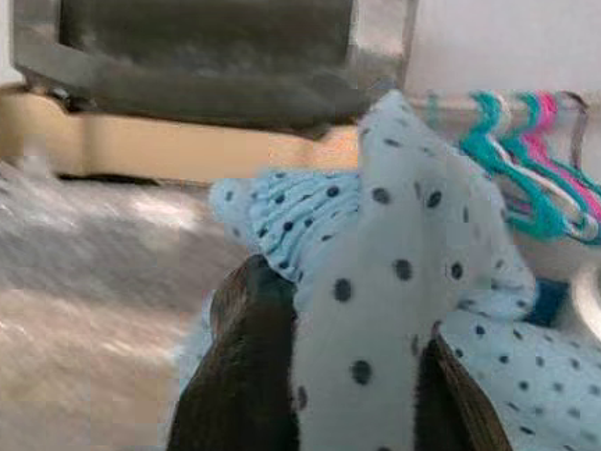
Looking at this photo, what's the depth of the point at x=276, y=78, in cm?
The point at x=276, y=78 sits about 54.6 cm away.
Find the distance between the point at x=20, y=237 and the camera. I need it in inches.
Roughly 10.4 in.
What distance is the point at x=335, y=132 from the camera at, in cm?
Maybe 54.6 cm.
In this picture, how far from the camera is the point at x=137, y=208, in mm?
279 mm from the camera.
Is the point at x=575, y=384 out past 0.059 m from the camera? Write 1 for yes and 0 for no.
1
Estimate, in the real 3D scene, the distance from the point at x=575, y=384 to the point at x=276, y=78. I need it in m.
0.472 m
